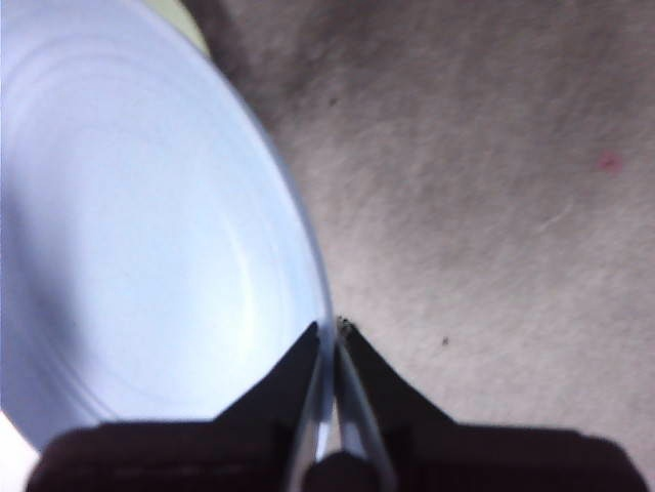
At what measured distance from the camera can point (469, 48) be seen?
0.828 feet

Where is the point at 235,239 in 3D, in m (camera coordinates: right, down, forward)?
(-0.035, -0.002, 0.163)

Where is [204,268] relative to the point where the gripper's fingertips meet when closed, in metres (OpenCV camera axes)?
(-0.049, -0.017, 0.039)

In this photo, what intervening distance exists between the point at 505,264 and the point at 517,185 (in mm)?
45

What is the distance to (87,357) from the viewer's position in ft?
0.670

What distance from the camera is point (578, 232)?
0.793 ft

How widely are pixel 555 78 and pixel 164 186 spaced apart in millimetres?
197

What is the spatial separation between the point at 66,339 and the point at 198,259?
0.276ft

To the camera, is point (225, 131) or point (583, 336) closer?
point (225, 131)

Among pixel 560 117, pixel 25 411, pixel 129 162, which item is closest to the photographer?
pixel 129 162

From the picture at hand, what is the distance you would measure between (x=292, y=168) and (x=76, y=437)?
270 mm

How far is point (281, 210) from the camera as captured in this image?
15.0 centimetres

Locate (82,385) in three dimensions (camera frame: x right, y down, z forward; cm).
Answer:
(-11.2, 6.2, 20.5)

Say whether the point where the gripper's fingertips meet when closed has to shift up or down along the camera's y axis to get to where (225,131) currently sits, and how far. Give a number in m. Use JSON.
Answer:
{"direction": "up", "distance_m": 0.063}

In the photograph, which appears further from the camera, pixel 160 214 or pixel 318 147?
pixel 318 147

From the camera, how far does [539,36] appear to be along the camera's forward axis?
237mm

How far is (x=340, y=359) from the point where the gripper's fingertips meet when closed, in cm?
2.6

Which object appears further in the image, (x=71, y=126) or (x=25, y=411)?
(x=25, y=411)

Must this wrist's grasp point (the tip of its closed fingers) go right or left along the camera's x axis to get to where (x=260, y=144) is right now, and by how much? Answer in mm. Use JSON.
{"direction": "left", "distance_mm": 23}

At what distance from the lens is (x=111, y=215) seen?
0.183 meters

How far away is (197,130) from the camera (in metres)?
0.156

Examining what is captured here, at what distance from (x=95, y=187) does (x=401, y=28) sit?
188 millimetres

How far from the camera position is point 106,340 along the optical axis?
199mm

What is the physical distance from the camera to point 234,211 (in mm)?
161

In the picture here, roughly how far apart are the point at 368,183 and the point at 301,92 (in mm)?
76

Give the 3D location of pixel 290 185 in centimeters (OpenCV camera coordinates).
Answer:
(-1.3, -1.7, 13.5)

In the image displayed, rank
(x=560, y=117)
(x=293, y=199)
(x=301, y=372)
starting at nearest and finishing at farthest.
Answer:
1. (x=301, y=372)
2. (x=293, y=199)
3. (x=560, y=117)
